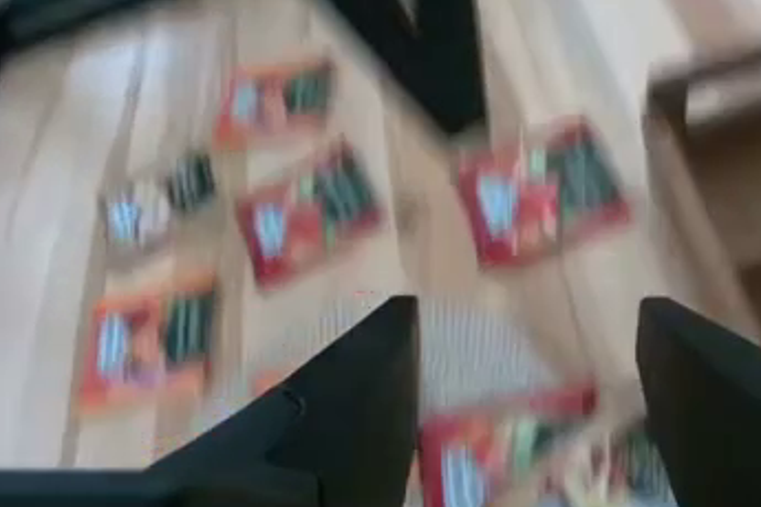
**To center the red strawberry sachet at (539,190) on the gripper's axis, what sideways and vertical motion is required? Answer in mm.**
27 right and 66 down

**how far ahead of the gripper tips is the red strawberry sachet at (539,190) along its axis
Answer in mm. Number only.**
236

